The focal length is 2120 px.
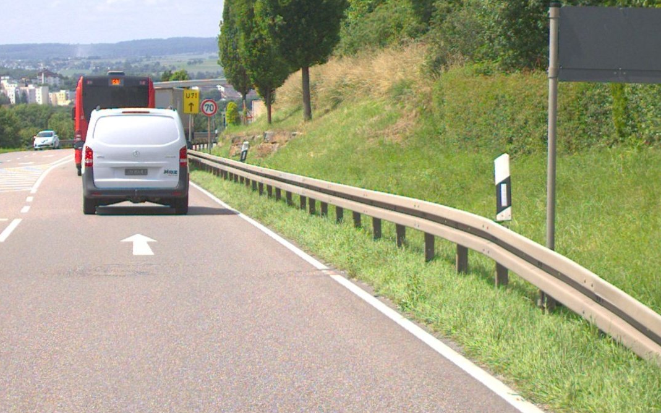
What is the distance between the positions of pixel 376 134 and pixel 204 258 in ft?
96.8

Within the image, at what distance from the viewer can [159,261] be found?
24.0 metres

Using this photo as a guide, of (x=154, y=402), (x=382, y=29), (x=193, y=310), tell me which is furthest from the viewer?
(x=382, y=29)

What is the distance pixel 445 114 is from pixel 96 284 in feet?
110

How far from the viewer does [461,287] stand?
59.3 feet

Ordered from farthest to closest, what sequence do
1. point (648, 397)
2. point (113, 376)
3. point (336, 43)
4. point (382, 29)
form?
point (382, 29), point (336, 43), point (113, 376), point (648, 397)

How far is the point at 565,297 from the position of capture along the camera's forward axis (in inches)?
595

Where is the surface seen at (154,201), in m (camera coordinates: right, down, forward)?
(-3.06, -0.09, 36.81)

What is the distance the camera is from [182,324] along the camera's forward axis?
16.3m

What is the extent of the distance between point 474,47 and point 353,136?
4.69m

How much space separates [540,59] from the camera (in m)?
48.2

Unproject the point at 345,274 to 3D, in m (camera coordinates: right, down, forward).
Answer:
(0.16, 0.70, 21.90)

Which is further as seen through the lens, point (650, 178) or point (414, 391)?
point (650, 178)

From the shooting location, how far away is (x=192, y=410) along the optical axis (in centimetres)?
1139

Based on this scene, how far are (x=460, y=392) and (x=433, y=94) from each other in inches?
1669

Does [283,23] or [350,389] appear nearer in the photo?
[350,389]

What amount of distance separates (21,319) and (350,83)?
5556 centimetres

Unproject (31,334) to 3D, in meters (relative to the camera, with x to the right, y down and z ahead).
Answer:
(-2.20, 0.93, 15.54)

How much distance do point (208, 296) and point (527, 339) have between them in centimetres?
626

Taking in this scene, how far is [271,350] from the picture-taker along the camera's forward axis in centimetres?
1444

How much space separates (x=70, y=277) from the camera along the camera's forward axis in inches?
850

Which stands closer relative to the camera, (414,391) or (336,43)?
(414,391)

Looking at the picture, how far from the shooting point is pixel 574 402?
36.1 feet
